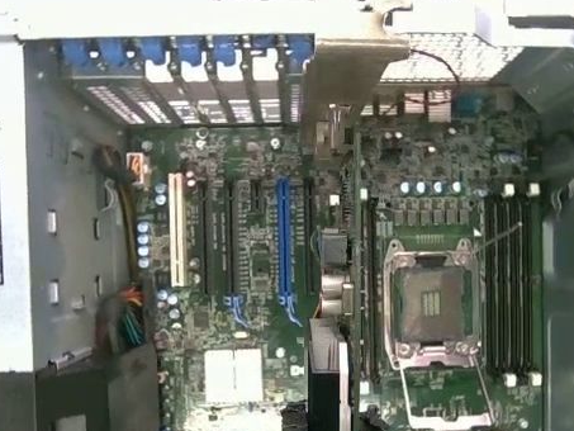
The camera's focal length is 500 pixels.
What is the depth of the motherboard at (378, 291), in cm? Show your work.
Real size ≈ 30.6 cm
Endpoints: (153, 310), (538, 279)
Size in pixels = sqrt((538 - 153)^2 + (310 - 279)^2) = 386 px
Depth = focal length * real size / size in pixels = 500 * 30.6 / 386 = 39.6 cm
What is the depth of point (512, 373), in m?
0.386
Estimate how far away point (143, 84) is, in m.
0.293
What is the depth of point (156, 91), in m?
0.307
